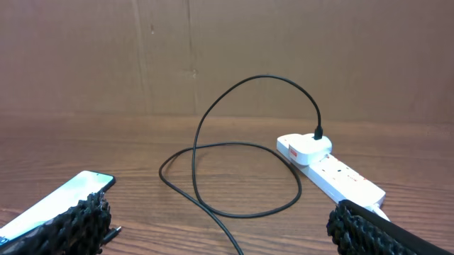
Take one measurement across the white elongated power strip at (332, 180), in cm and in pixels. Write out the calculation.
Physical span ~ 5.7 cm
Endpoints: (323, 191), (346, 165)
Span in the image = sqrt((346 - 323)**2 + (191 - 165)**2) = 35 px
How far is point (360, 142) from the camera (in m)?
0.493
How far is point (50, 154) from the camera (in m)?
0.482
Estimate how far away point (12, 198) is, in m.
0.366
